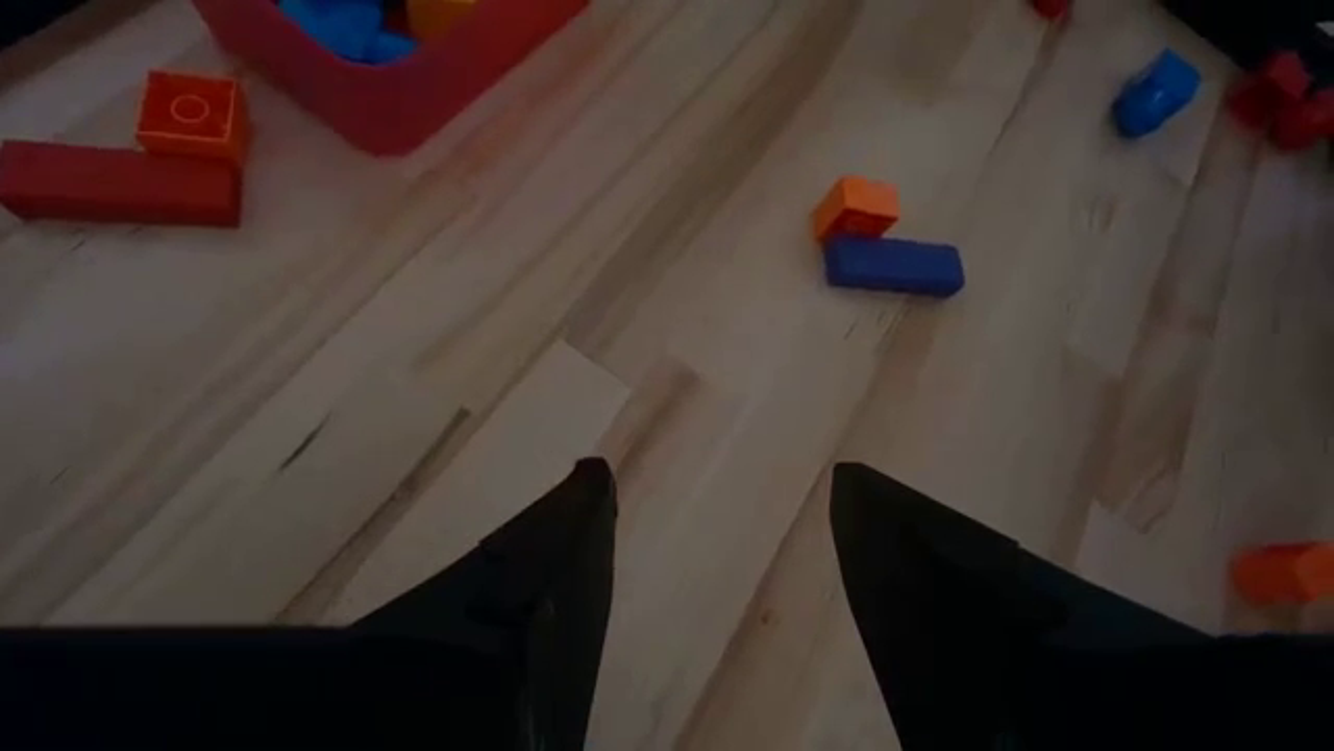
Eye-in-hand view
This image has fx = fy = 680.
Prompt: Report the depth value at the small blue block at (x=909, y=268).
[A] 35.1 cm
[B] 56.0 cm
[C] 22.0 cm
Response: [A]

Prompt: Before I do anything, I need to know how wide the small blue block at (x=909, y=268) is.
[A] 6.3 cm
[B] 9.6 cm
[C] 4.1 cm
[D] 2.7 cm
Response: [D]

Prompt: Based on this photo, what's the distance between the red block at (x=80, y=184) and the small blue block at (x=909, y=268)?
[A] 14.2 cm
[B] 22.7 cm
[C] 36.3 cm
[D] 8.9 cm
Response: [C]

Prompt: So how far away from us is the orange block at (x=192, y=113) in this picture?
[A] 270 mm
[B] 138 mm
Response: [A]

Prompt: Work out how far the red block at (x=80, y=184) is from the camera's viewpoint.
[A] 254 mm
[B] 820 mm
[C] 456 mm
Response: [A]

